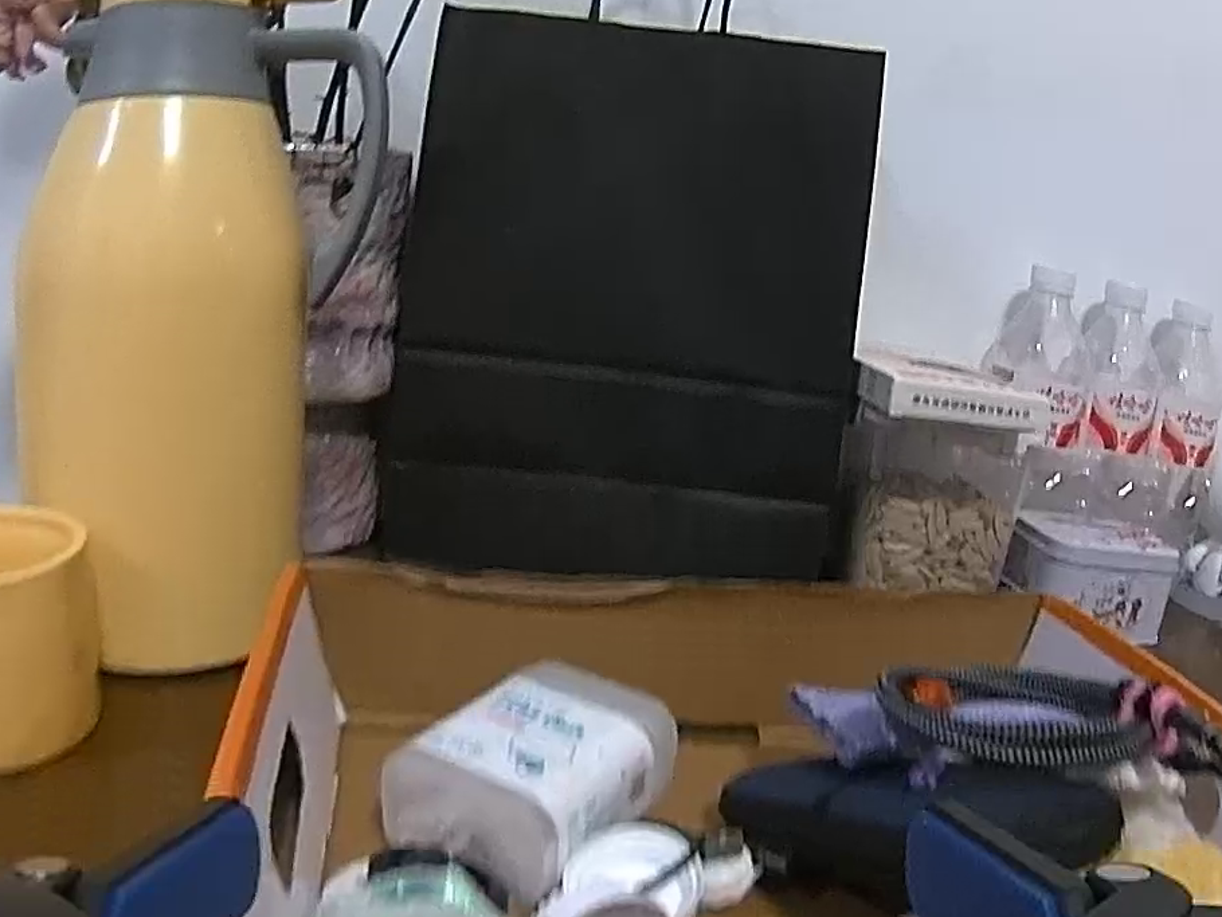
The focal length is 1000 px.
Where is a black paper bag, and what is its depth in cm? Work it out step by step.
Pixel: (639, 277)
Endpoints: (399, 285), (857, 319)
Size in the image = √((857 − 399)² + (319 − 285)²) = 459 px
Physical size ≈ 25.3 cm
Depth = focal length × physical size / size in the image = 1000 × 25.3 / 459 = 55.1 cm
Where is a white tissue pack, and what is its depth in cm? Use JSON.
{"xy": [532, 767], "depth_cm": 29.4}
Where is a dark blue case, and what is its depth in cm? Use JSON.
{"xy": [831, 818], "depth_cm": 27.6}
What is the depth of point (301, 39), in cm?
37.6
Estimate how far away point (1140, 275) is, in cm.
62.9
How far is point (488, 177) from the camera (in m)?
0.512
